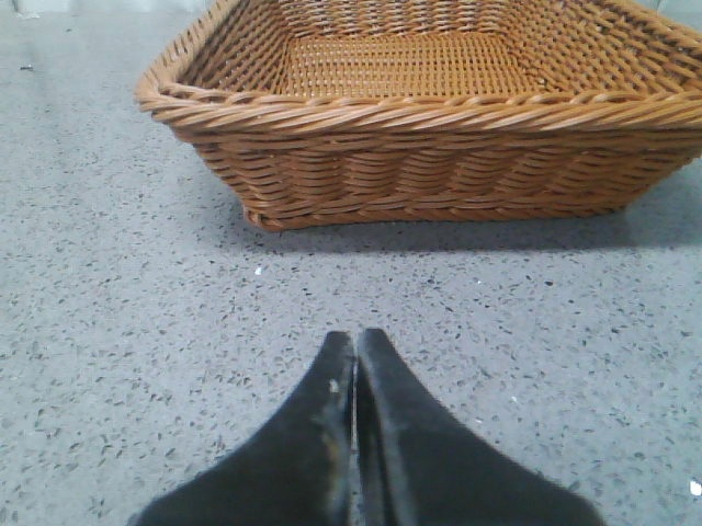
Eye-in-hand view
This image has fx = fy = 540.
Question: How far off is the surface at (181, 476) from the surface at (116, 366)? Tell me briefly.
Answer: Close to 0.050 metres.

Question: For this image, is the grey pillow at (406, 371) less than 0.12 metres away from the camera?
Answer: I don't see the grey pillow anywhere in the frame.

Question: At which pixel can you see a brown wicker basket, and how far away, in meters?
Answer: (440, 143), 0.191 metres

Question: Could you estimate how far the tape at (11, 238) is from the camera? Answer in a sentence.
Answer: I don't see the tape anywhere in the frame.

